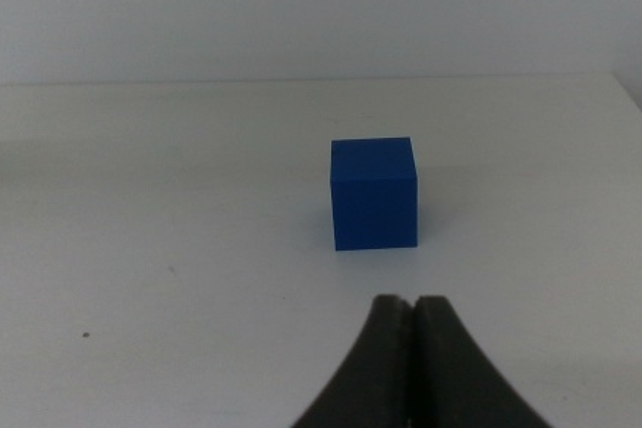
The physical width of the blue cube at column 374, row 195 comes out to 5 centimeters.
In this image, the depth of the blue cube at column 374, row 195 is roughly 38 centimeters.
